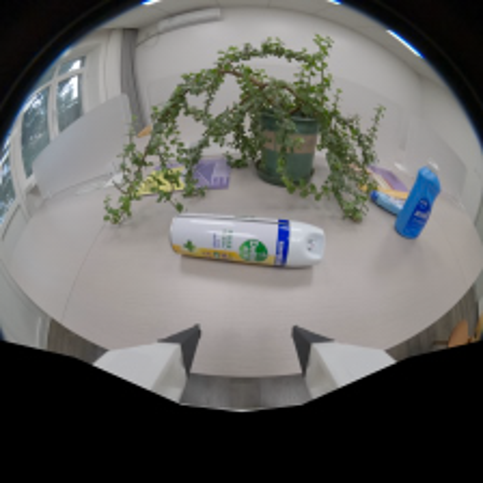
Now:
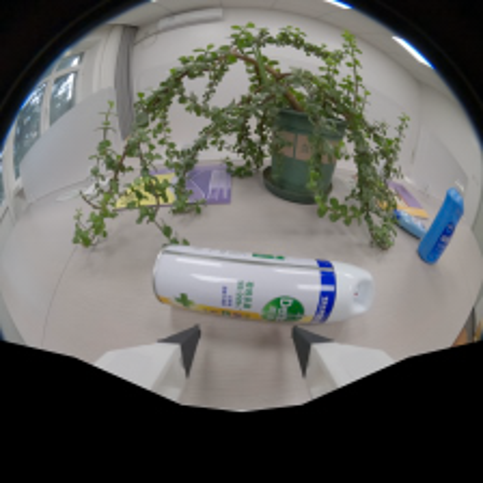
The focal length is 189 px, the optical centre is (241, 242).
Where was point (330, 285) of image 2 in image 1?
[285, 234]
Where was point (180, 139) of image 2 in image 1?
[187, 139]
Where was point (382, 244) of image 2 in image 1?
[354, 217]
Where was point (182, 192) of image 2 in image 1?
[190, 181]
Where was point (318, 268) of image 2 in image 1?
[277, 223]
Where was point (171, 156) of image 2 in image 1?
[181, 153]
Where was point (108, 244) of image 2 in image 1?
[133, 221]
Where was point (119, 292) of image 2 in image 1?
[142, 251]
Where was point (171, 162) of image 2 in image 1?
[181, 158]
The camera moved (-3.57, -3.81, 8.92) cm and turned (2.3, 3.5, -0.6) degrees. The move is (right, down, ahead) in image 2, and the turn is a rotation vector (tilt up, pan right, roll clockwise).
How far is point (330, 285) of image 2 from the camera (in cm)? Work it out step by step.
In image 1: (285, 234)
Lens distortion: too large to triangulate
Estimated depth ≈ 14.7 cm
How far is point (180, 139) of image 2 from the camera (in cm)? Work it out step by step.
In image 1: (187, 139)
Lens distortion: too large to triangulate
Estimated depth ≈ 50.4 cm
